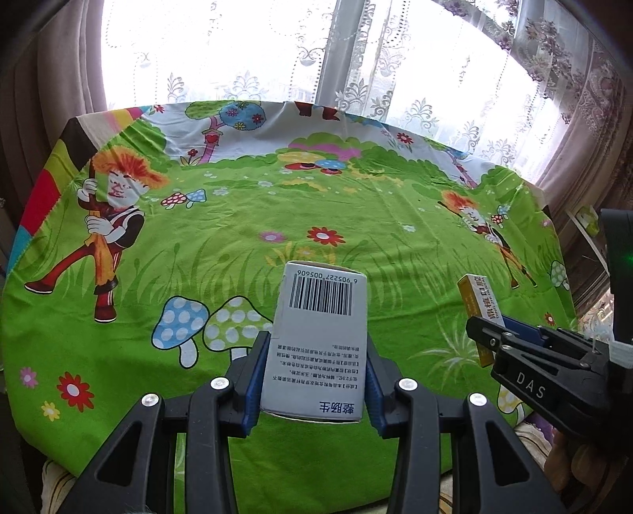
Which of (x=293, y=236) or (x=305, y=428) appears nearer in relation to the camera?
(x=305, y=428)

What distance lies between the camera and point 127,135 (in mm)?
255

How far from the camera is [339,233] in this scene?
0.28m

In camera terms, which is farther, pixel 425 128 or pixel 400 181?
pixel 425 128

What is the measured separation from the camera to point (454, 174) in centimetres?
49.2

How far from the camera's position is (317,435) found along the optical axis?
14.0 centimetres

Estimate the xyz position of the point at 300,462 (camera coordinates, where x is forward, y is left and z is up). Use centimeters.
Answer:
(12.6, 0.7, -12.4)

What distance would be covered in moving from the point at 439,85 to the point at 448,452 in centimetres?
76.9

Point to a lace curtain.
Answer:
(395, 79)

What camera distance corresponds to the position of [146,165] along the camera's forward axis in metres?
0.28

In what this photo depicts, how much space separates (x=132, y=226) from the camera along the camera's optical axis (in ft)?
0.75

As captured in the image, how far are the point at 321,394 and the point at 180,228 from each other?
0.773 feet

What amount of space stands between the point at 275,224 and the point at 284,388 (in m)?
0.21

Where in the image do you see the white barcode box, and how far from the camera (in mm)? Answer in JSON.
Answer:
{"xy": [318, 344], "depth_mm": 95}

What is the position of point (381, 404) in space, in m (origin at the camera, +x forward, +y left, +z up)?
(0.069, -0.023, -0.043)

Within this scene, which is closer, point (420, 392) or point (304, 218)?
point (420, 392)

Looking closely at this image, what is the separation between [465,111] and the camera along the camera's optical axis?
499 mm

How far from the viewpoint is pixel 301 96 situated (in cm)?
50.5

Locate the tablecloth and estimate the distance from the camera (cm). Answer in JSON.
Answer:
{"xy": [356, 206], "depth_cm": 32.2}

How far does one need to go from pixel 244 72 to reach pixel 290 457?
68.4 cm
